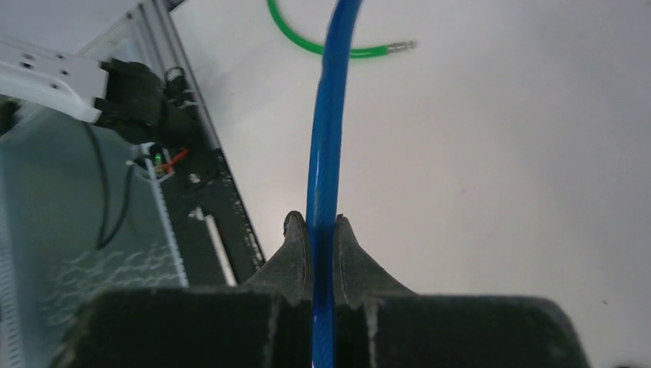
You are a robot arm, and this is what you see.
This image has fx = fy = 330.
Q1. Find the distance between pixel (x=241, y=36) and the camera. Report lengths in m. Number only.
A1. 0.525

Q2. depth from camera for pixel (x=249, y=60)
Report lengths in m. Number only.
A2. 0.511

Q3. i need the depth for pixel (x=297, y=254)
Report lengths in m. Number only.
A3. 0.098

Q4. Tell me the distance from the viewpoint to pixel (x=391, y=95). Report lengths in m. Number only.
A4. 0.424

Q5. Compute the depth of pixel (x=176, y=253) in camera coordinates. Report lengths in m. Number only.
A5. 0.477

